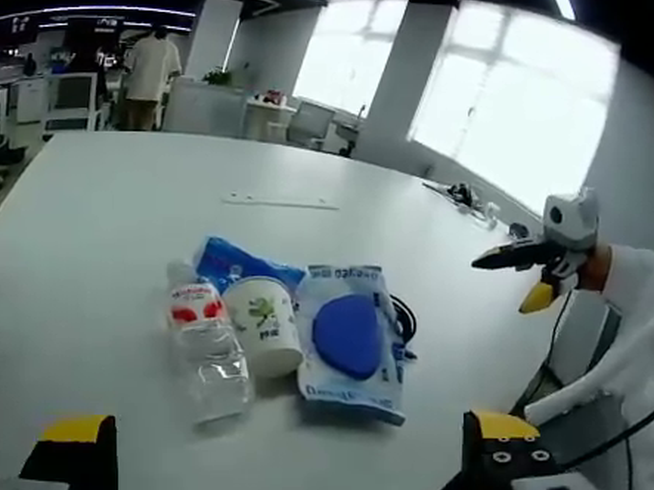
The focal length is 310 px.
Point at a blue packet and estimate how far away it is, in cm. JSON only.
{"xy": [223, 263], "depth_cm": 38.4}
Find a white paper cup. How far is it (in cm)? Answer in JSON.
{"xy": [259, 303], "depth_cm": 28.3}
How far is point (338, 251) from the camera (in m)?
0.549
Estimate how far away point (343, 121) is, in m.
3.374
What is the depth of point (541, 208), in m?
1.779
